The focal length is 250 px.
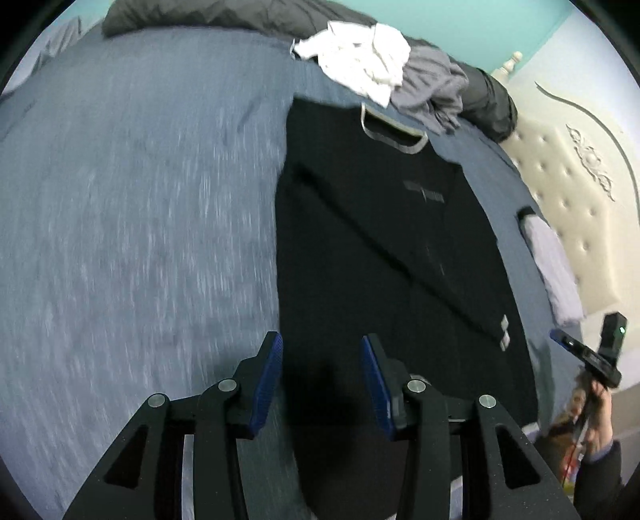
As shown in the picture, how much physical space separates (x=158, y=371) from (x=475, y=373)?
0.350 metres

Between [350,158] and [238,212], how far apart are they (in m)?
0.181

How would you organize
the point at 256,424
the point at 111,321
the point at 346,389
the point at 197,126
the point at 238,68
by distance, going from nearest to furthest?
the point at 256,424 < the point at 111,321 < the point at 346,389 < the point at 197,126 < the point at 238,68

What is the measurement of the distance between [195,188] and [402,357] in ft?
0.885

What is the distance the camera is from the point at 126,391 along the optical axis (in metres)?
0.127

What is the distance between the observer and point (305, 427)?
0.171m

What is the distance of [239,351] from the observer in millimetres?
183

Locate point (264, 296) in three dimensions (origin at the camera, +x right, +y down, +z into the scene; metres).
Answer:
(-0.050, 0.020, 0.210)

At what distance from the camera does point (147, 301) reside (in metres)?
0.163

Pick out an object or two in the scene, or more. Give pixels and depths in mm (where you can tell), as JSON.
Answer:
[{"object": "blue bedspread", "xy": [140, 199], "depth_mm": 186}, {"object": "dark duvet", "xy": [192, 12]}, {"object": "tufted headboard", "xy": [567, 199]}, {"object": "black sweater", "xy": [380, 248], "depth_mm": 272}]

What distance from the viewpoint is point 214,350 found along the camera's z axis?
0.572ft

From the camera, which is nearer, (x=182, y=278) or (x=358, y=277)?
(x=182, y=278)

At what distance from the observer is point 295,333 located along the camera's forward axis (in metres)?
0.204

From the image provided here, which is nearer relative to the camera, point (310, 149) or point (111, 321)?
point (111, 321)

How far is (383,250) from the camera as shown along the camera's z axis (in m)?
0.272

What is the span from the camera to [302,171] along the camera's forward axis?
271mm

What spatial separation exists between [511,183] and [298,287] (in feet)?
3.132

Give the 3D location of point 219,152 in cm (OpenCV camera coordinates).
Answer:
(-11.7, -13.8, 24.3)
